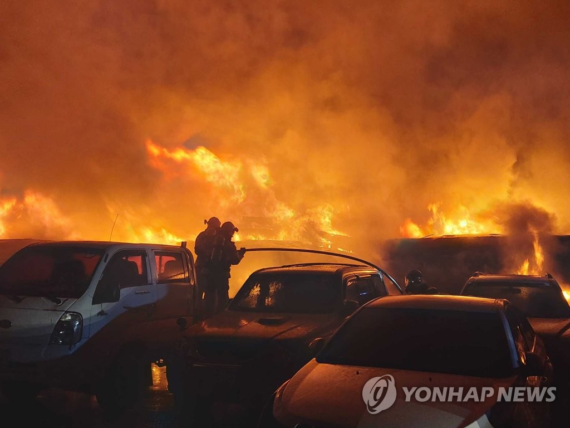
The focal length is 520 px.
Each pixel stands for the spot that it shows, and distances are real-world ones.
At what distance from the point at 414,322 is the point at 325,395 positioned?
1.25 meters

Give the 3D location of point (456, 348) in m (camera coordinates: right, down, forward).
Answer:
(1.36, 1.06, 4.10)

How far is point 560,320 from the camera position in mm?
7066

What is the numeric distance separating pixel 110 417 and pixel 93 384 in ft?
1.69

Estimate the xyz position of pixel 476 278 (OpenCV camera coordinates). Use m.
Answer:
(3.23, 1.08, 8.73)

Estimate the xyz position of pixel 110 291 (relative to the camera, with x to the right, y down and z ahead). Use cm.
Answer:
(-196, 87, 582)

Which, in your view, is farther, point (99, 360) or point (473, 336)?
point (99, 360)

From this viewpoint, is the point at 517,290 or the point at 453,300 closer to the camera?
the point at 453,300

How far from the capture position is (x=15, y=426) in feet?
17.4

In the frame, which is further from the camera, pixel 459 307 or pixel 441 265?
pixel 441 265

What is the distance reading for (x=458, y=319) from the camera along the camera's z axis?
14.4ft

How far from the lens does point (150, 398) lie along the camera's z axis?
6.47 metres

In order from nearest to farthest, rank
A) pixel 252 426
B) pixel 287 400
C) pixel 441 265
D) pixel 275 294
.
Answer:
pixel 287 400 < pixel 252 426 < pixel 275 294 < pixel 441 265

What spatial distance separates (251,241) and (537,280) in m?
22.2

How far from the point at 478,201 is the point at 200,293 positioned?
100ft

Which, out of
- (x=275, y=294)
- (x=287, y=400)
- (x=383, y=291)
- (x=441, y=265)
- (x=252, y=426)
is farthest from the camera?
(x=441, y=265)

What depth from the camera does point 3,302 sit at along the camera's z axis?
18.2 feet

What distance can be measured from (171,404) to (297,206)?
31.2 metres

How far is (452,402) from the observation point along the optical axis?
3.43m

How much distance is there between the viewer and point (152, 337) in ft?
20.7

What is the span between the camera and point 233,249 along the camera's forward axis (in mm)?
10445

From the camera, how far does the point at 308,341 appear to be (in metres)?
5.60

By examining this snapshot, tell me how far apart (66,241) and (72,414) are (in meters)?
2.06
